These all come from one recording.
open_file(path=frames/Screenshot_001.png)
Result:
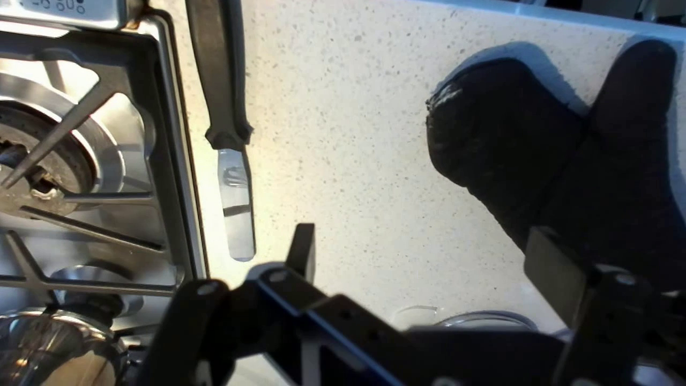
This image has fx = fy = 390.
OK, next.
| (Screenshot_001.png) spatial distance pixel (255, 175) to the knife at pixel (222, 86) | 10.0 cm |
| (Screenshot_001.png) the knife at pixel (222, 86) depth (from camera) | 29.5 cm |
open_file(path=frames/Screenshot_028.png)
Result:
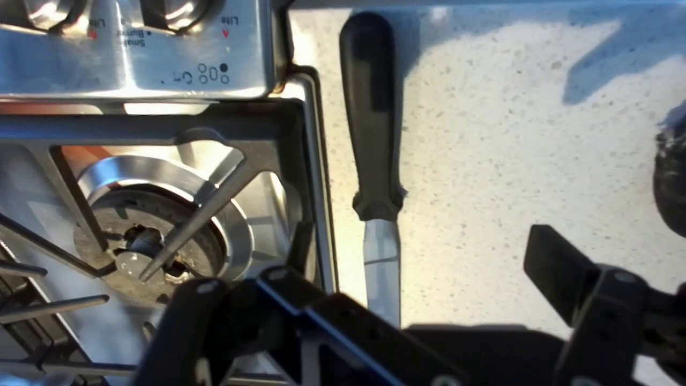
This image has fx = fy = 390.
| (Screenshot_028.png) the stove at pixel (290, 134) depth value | 21.8 cm |
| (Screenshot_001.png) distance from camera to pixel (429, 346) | 8.5 cm |
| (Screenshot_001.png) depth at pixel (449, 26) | 28.5 cm |
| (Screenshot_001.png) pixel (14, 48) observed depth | 25.0 cm |
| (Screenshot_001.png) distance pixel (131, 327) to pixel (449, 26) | 52.0 cm |
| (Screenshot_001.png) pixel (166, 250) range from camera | 39.8 cm |
